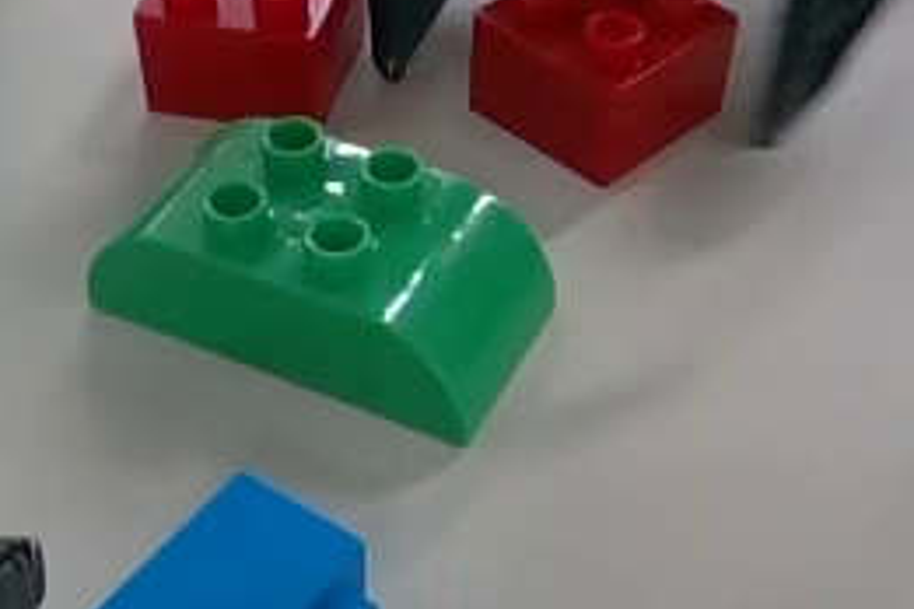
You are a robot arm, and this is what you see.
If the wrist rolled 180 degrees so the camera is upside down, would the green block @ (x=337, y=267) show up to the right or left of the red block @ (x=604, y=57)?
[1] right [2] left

1

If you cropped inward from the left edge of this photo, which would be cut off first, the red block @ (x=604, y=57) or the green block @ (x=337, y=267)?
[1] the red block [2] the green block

2

